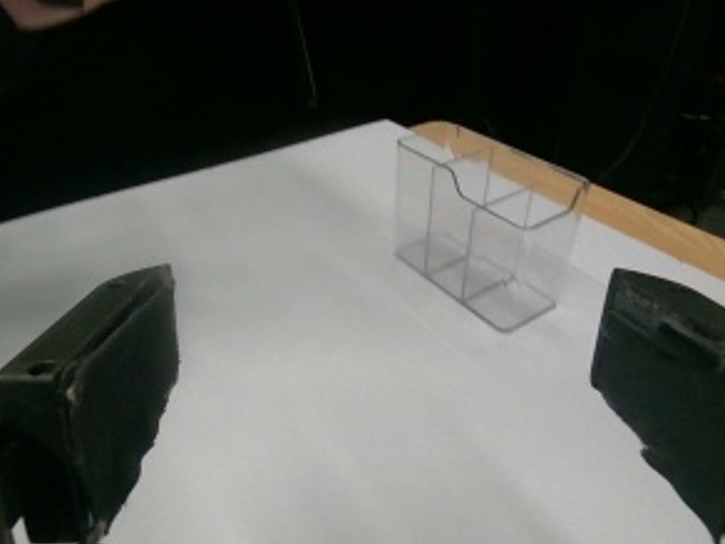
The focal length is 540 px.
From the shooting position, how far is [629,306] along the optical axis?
0.084 m

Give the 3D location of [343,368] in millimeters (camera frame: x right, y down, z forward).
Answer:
(-13, 64, 355)

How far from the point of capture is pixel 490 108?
171.6cm

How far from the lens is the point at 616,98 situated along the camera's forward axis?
1468mm

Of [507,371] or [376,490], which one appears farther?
[507,371]

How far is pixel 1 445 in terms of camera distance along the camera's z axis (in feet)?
0.198

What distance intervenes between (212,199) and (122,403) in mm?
492

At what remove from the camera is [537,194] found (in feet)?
1.264

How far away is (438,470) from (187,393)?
0.160 m

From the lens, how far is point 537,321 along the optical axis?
392 millimetres

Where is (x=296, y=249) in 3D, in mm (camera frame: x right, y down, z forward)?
(-58, -19, 469)

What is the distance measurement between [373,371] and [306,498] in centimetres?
9.7

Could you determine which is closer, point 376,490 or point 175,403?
point 376,490

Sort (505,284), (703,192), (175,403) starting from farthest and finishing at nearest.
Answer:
(703,192), (505,284), (175,403)

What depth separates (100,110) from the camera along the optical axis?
108.5 cm

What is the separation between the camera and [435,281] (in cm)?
42.6

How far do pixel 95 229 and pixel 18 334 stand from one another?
143mm

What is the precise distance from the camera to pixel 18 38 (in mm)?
304

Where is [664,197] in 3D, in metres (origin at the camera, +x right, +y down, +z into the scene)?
(0.899, -0.223, 1.658)

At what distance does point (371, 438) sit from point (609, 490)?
0.127m

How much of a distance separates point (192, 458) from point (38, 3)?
0.266 meters

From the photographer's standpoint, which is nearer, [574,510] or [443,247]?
[574,510]

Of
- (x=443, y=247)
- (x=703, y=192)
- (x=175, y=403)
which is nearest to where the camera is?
(x=175, y=403)
